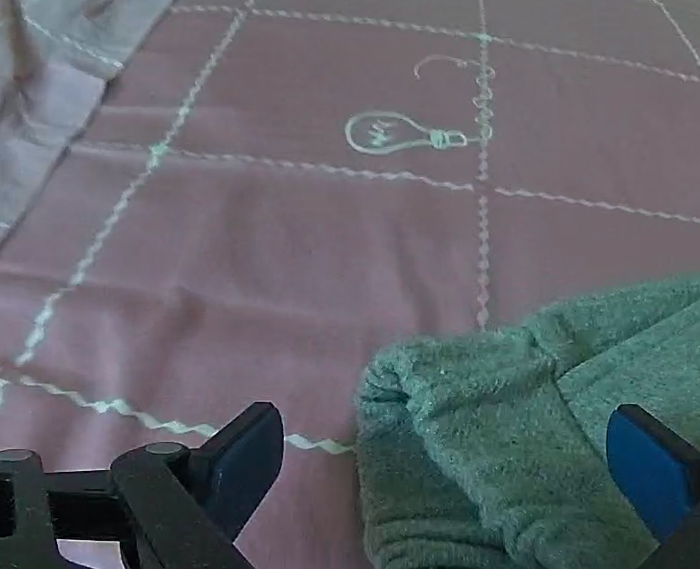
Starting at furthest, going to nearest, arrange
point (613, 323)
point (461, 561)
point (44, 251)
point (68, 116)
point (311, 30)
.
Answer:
point (311, 30), point (68, 116), point (44, 251), point (613, 323), point (461, 561)

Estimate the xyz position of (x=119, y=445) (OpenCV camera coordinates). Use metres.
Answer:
(-0.063, 0.043, 0.174)

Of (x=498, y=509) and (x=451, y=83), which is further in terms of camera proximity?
(x=451, y=83)

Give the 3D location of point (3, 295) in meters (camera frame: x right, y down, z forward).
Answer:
(-0.121, 0.005, 0.215)

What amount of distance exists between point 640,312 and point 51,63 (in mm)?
292

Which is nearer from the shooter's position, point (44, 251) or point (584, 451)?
point (584, 451)

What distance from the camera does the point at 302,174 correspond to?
0.274 m

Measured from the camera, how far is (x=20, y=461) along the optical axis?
92 mm

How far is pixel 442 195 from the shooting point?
26.6 cm

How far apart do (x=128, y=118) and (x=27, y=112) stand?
4.9 cm

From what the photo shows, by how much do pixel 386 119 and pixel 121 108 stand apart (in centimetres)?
12.8

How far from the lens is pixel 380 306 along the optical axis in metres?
0.220

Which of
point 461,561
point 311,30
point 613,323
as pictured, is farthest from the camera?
point 311,30

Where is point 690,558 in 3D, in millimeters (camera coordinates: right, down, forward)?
(38, 33, 68)

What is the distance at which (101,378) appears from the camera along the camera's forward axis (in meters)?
0.192

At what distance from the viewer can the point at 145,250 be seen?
0.238 metres

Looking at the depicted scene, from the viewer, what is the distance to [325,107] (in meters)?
0.313

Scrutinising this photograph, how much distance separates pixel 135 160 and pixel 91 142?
29mm

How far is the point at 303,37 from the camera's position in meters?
0.364

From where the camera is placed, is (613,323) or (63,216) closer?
(613,323)

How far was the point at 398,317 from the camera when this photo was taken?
216mm

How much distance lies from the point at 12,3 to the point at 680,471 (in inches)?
14.40

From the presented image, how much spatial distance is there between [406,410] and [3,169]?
0.200 meters
